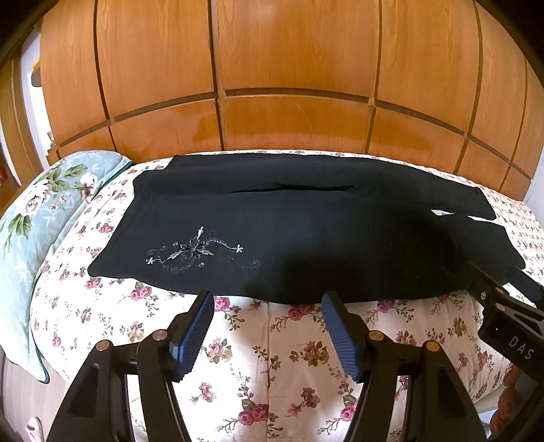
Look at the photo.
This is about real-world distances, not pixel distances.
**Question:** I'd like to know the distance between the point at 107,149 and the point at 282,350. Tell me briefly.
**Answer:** Estimated: 77.0 centimetres.

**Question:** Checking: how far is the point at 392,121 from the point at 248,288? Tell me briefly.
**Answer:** Approximately 55.1 centimetres.

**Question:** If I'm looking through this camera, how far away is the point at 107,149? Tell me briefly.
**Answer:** Maybe 51.4 centimetres.

